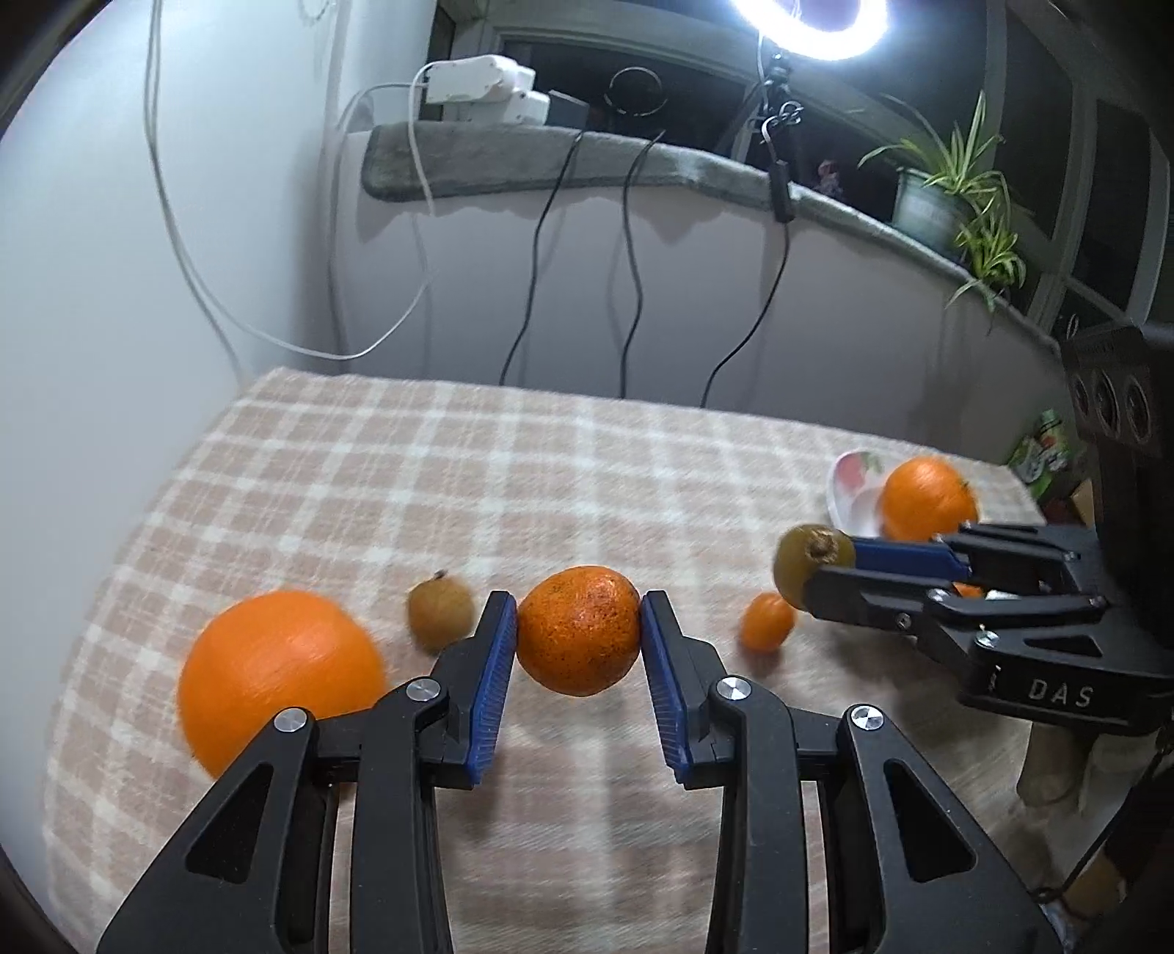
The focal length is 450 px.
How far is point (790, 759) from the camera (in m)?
0.06
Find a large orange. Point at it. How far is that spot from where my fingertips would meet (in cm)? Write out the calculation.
Where the fingertips would meet: at (577, 606), depth ≈ 13.1 cm
Large orange: at (580, 617), depth ≈ 11.3 cm
Forward = object depth − fingertip depth = 11.3 − 13.1 = -1.8 cm
Right of the fingertips ≈ 0.1 cm
Down from the fingertips ≈ -0.2 cm
Straight-line distance = √(forward² + right² + down²) = √((-1.8)² + 0.1² + (-0.2)²) = 1.8 cm
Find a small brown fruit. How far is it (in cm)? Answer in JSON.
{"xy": [442, 601], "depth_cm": 15.8}
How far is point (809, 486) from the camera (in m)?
0.28
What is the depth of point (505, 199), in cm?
36.6
